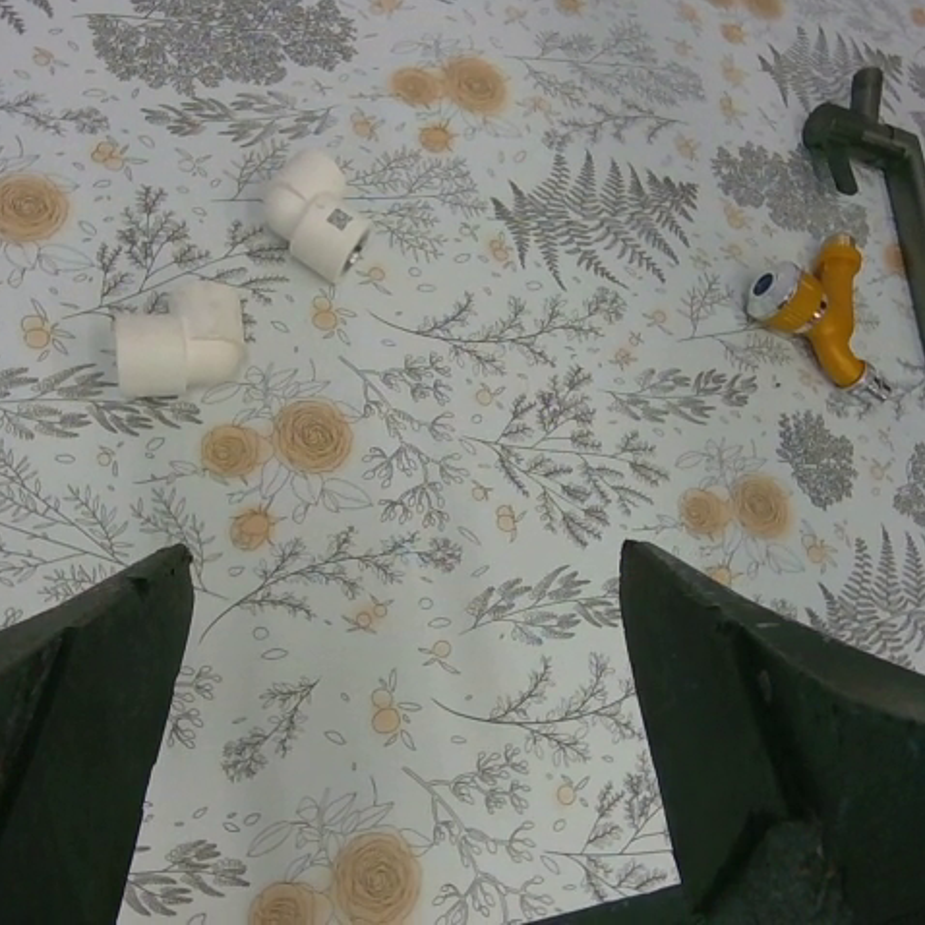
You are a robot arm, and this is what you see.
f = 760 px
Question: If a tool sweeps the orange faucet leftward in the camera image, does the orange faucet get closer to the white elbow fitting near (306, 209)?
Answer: Yes.

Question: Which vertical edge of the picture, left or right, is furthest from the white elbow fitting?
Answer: Right.

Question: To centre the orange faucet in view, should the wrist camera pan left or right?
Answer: Right.

